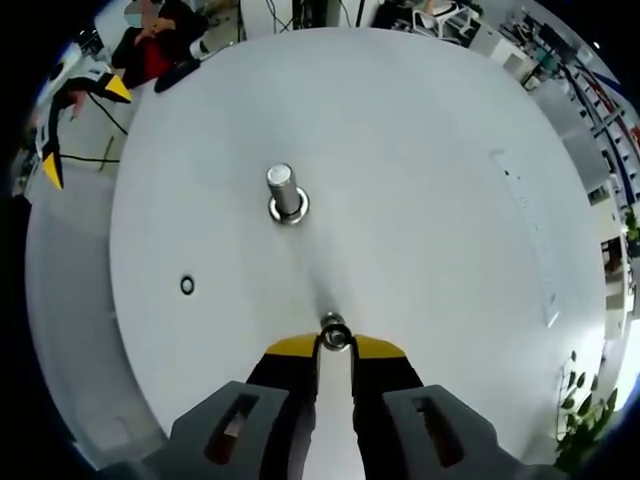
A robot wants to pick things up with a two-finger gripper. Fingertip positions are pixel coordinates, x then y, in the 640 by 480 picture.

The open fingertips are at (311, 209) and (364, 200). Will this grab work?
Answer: No

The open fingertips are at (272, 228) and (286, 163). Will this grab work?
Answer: Yes

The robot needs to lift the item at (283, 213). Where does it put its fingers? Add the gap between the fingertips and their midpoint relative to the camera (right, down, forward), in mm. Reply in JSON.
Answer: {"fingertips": [[274, 226], [296, 166]], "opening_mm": 53, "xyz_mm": [-31, -39, 157]}

